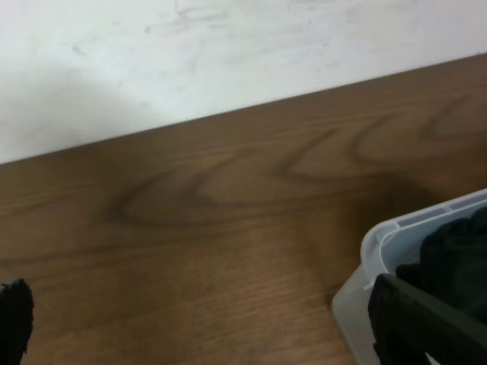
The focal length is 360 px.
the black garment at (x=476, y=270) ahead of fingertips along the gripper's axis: 12 centimeters
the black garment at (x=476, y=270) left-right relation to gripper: Right
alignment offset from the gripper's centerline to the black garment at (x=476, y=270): 20 centimeters right / 10 centimeters down
